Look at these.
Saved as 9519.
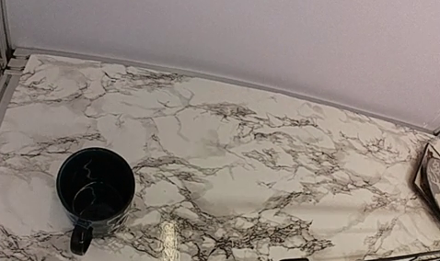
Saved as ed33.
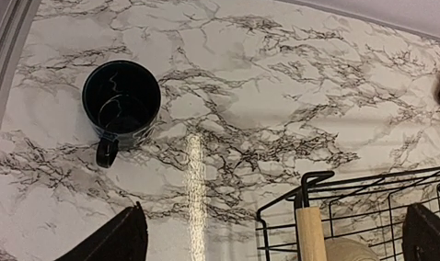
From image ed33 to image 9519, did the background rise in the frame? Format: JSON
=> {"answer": "no"}
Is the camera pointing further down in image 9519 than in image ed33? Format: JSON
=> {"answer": "no"}
